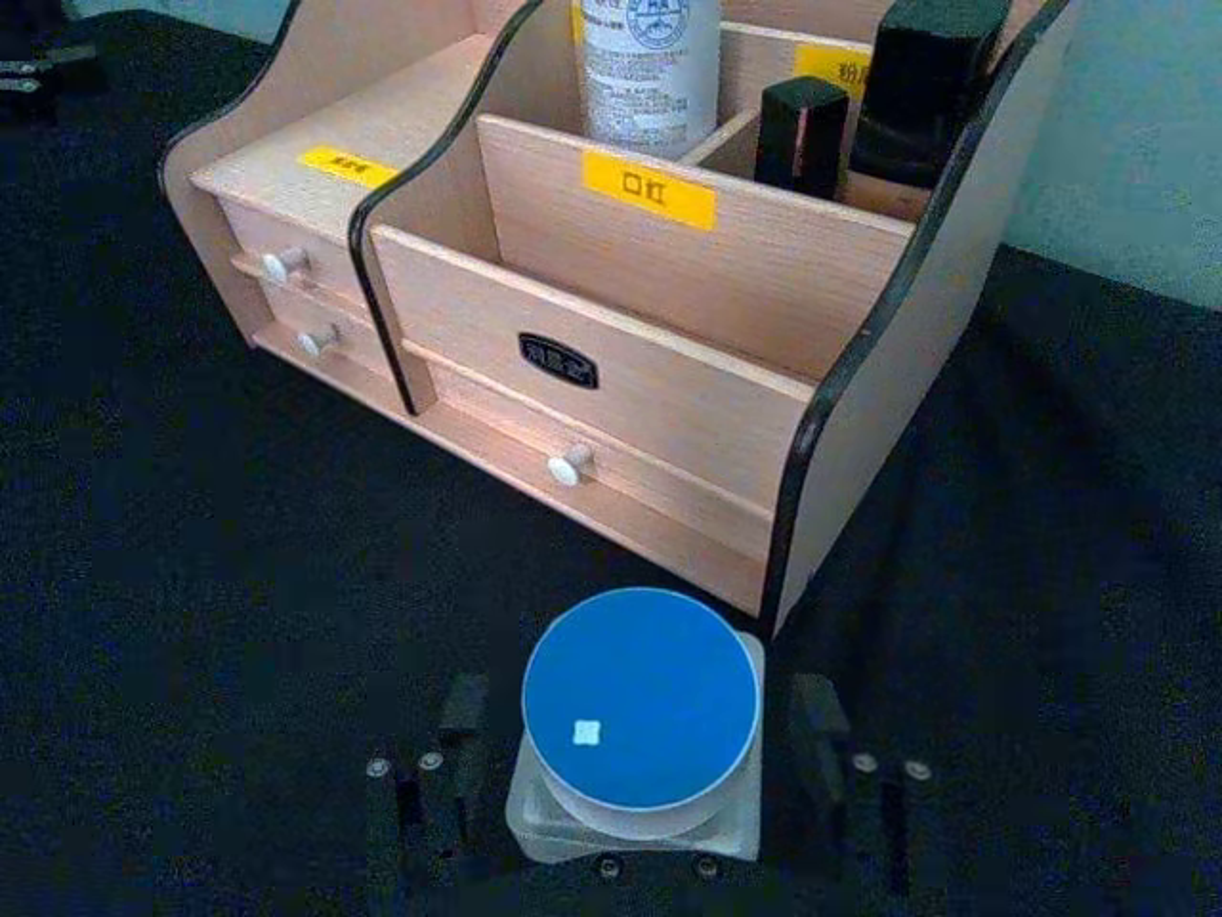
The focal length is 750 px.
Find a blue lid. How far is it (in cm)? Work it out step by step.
Location: (638, 692)
Edge pixels: (524, 699), (758, 699)
Span in pixels = 758 - 524 = 234 px
Actual span ≈ 5.2 cm
Distance from the camera = focal length * actual span / span in pixels = 750 * 5.2 / 234 = 16.7 cm
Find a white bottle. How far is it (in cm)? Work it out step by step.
Location: (652, 48)
Edge pixels: (587, 79), (718, 79)
Span in pixels = 718 - 587 = 131 px
Actual span ≈ 4.3 cm
Distance from the camera = focal length * actual span / span in pixels = 750 * 4.3 / 131 = 24.6 cm
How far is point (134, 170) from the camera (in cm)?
49.5
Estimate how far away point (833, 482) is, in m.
0.208
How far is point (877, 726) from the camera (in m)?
0.214
